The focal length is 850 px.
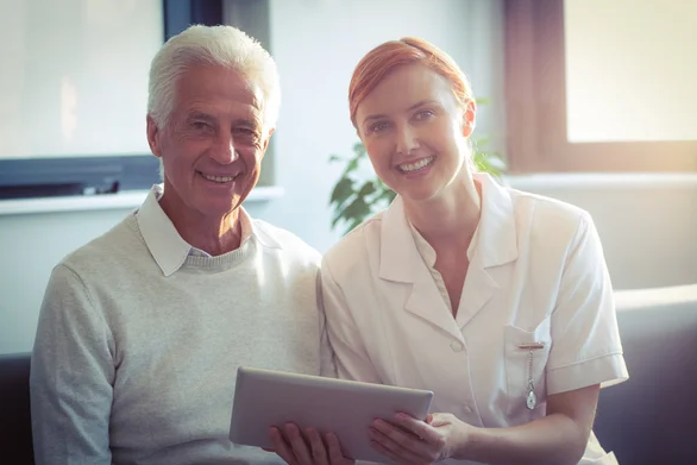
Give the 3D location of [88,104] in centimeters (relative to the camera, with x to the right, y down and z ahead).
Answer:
(-94, -46, 307)

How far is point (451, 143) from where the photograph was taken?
1.68 metres

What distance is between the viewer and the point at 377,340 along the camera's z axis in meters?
1.74

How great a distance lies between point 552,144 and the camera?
3.52 m

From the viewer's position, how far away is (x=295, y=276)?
179 cm

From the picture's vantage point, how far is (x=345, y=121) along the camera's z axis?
11.2 ft

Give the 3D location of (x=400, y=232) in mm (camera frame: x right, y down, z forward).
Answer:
(110, 0, 1803)

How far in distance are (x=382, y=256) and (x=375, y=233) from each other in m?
0.09

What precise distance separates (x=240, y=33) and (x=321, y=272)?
527mm

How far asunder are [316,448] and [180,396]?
29cm

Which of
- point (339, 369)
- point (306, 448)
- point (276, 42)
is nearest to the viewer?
point (306, 448)

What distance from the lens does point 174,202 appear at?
171 centimetres

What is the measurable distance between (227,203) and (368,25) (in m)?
2.01

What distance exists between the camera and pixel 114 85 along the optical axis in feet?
10.2

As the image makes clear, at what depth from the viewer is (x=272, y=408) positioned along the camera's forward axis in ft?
4.68

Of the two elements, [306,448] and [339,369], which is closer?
[306,448]

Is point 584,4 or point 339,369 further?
point 584,4

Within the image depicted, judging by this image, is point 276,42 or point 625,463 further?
point 276,42

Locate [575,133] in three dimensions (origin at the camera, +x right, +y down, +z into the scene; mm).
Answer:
(927, -404, 3478)

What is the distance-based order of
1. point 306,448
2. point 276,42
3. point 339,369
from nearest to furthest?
point 306,448 < point 339,369 < point 276,42

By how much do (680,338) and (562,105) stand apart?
1.61 m

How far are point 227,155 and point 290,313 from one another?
35 centimetres

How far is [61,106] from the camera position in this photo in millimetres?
3007
